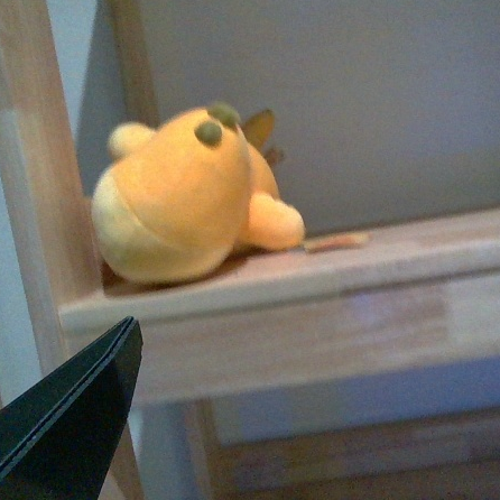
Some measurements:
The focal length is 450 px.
How far forward, along the gripper's axis, is the wooden shelf board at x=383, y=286 from the tips of the jaws (meters)? Digits only.
0.150

How far forward, along the gripper's axis, is the upright post from the tips of the jaws (meters)? Digits only.
0.198

How far forward, along the gripper's axis, is the orange-yellow plush toy from the tips of the jaws (meters)? Digits only.
0.174

If you want to line up with the upright post, is it a left or a right move?
left

Does the orange-yellow plush toy lie left or right of the jaws?
left

